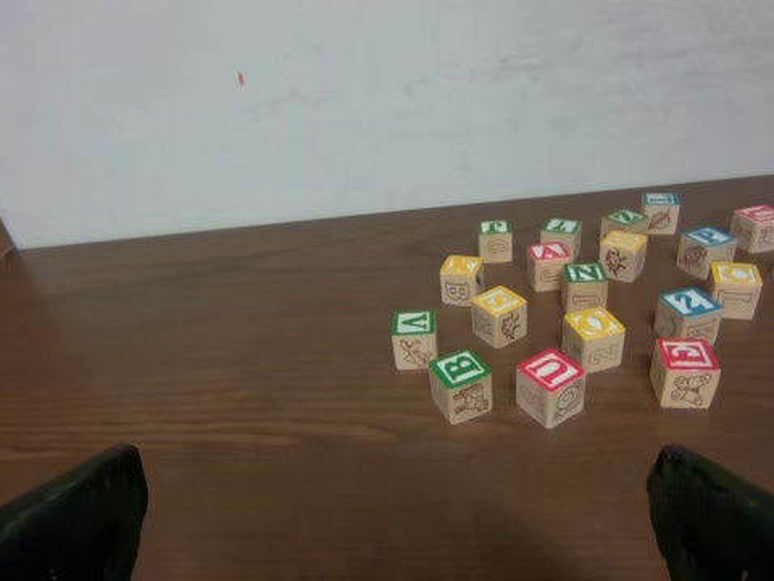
Measured along the approach axis, the fingertips are short of the yellow block located at (594, 323) by 229mm.
The axial distance from the jaws to the wooden cube located at (552, 376) is 183mm.
The side of the gripper that the wooden cube located at (552, 376) is on is the right.
